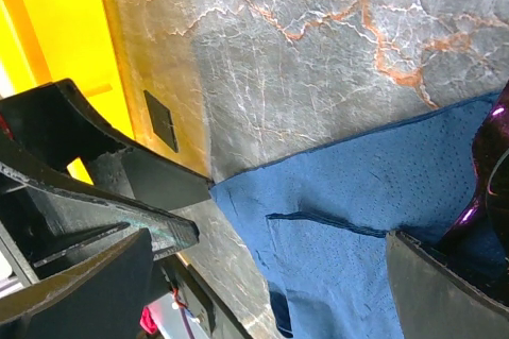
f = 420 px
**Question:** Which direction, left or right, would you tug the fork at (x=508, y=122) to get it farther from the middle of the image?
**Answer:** right

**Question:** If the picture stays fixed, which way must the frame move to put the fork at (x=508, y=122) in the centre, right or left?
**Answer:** right

